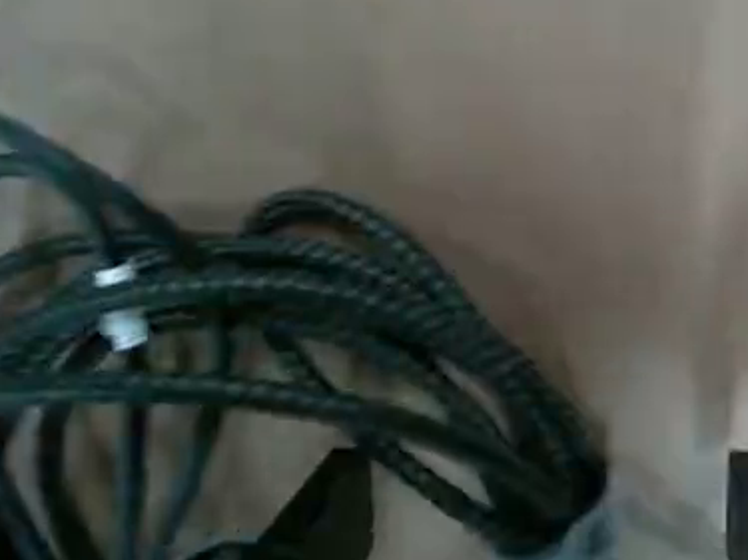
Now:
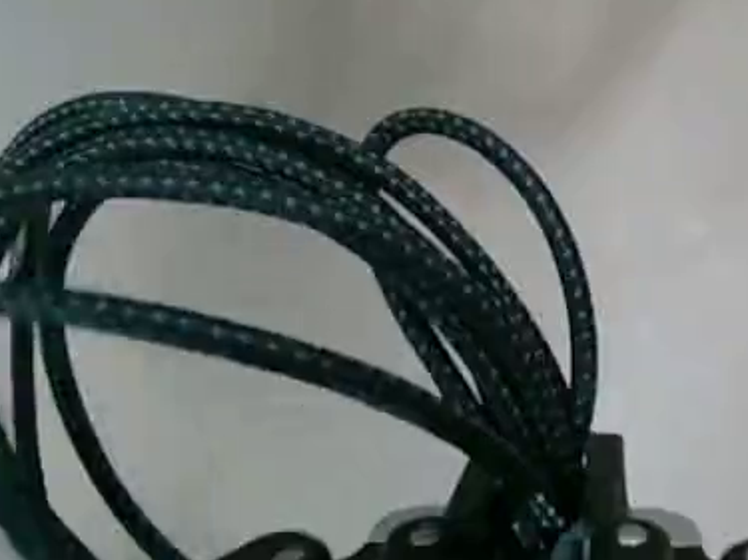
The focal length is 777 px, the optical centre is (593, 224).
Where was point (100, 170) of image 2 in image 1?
moved
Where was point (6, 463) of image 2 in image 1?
moved
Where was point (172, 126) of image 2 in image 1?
moved
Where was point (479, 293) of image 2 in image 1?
moved
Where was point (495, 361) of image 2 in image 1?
moved
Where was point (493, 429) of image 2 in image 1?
on the gripper
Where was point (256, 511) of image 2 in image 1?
out of view
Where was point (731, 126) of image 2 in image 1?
out of view
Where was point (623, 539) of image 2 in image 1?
on the gripper
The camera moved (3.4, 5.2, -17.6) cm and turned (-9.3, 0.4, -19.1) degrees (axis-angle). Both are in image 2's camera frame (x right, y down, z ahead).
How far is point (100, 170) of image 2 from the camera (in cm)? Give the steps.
Match in image 1: it moved, so can't triangulate
Depth ≈ 12.2 cm
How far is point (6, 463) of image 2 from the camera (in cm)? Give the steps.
Match in image 1: it moved, so can't triangulate
Depth ≈ 15.1 cm
